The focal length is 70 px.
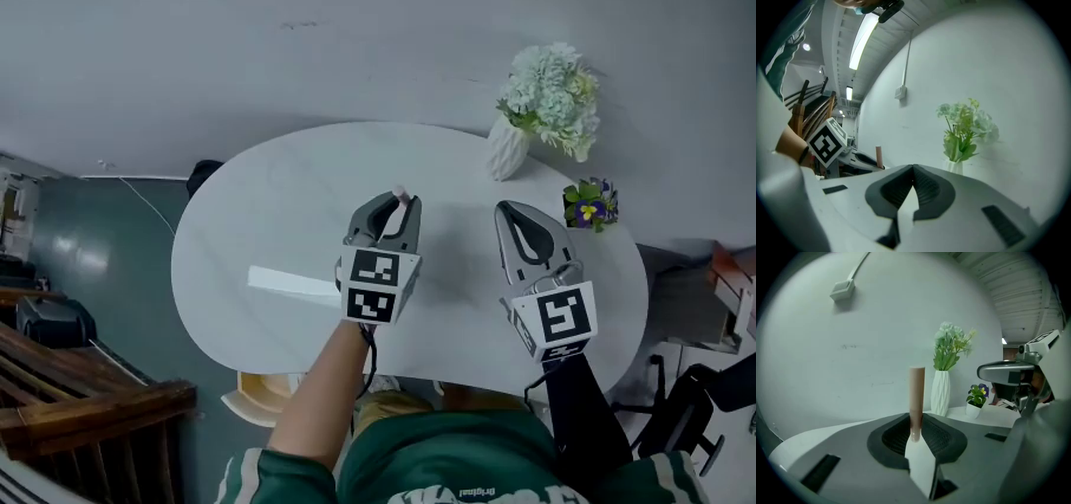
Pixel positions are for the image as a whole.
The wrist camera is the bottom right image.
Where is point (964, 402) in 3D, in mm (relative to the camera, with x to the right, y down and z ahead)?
(378, 190, 484)

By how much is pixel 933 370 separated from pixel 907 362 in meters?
0.132

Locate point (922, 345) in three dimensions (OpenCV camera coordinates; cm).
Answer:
(3.3, -13.9, 30.5)

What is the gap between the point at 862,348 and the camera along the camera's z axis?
232 mm

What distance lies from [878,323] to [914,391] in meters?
0.299

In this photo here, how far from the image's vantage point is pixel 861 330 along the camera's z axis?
0.707ft

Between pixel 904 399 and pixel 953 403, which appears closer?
pixel 904 399

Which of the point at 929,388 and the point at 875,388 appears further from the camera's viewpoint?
the point at 929,388

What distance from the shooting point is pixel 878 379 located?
0.897ft

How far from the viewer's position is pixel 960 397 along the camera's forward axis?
1.489 feet

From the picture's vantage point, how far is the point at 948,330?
0.563 ft

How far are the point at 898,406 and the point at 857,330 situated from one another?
1.176 feet

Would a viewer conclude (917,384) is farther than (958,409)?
No

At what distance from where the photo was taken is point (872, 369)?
10.21 inches

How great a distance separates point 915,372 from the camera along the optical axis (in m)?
0.080

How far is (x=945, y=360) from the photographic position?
0.761 feet

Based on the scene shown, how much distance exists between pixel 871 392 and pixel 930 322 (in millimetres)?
402

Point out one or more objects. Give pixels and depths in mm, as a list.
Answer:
- slim pinkish-brown makeup tube (917,399): 87 mm
